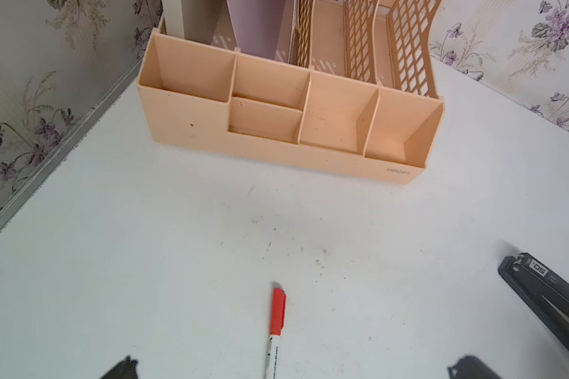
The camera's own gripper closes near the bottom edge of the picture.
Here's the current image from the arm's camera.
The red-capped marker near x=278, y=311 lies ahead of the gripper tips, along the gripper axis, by 7.0 in.
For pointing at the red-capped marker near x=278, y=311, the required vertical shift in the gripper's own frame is down.
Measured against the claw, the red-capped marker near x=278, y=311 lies left.
